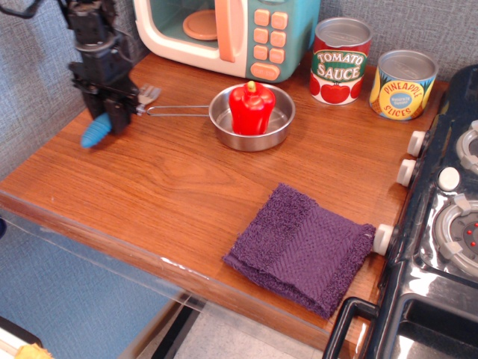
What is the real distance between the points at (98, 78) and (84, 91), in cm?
3.7
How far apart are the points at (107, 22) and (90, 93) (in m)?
0.096
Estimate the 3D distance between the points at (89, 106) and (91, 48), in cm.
8.8
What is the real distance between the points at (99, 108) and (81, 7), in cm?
12.5
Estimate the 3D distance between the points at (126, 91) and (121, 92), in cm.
0.6
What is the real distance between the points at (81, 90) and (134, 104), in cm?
7.0
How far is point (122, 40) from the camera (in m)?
0.486
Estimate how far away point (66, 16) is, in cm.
44.7
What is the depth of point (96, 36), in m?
0.454
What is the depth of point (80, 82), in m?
0.527
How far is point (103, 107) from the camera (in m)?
0.543
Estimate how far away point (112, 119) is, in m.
0.519
